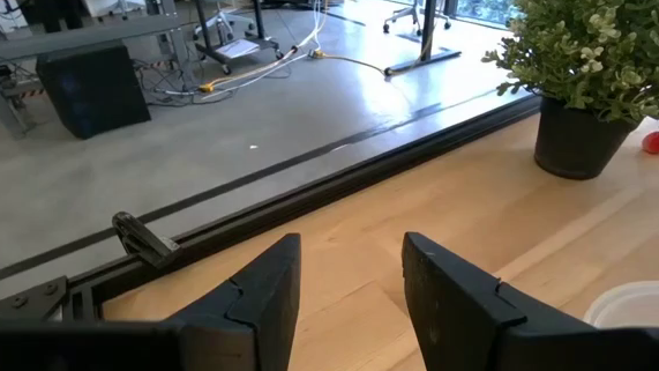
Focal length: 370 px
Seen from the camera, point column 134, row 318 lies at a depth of 0.271m.
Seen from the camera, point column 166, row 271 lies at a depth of 0.305m.
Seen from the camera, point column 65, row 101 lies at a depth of 2.152m.
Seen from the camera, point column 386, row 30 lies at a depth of 3.644m.
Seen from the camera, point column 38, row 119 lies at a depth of 2.522m.
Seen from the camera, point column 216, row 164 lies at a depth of 1.984m.
